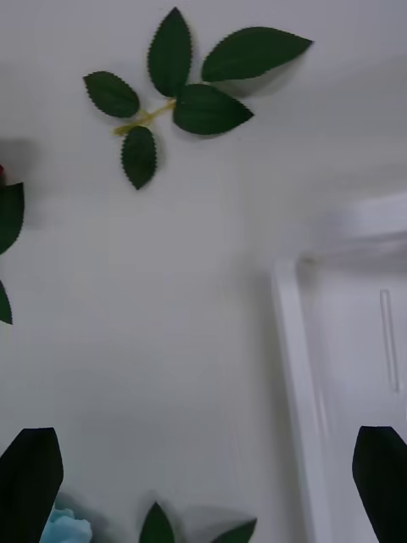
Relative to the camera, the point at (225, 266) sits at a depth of 25.6 centimetres.
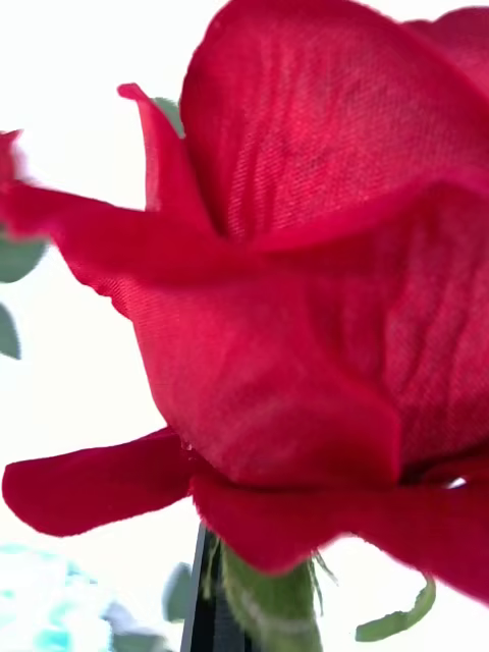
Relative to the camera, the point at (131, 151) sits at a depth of 29.7 centimetres.
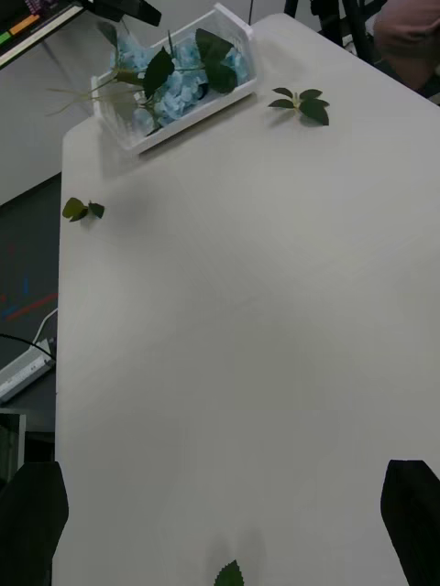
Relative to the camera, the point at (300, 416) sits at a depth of 39.2 centimetres.
